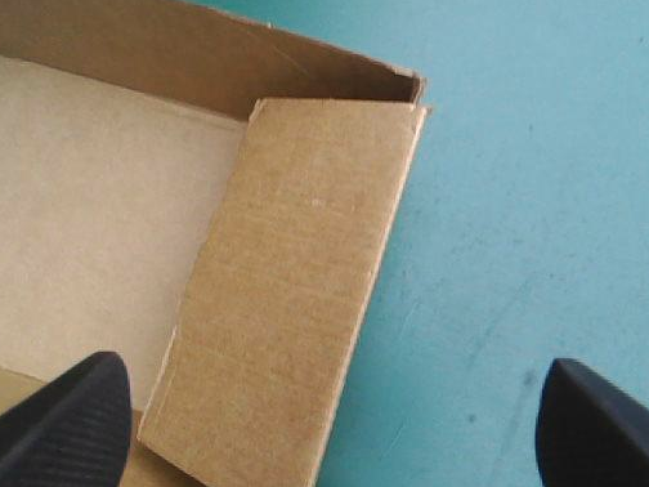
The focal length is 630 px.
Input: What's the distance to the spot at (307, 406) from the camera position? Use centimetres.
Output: approximately 23.9 centimeters
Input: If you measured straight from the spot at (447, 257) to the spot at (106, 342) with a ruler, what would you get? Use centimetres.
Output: approximately 19.8 centimeters
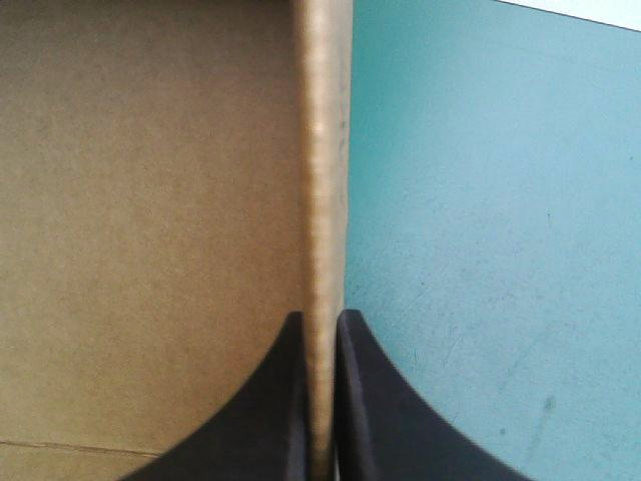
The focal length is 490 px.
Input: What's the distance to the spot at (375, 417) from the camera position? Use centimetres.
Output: approximately 7.5 centimeters
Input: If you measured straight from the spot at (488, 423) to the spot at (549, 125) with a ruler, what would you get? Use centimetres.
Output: approximately 25.6 centimeters
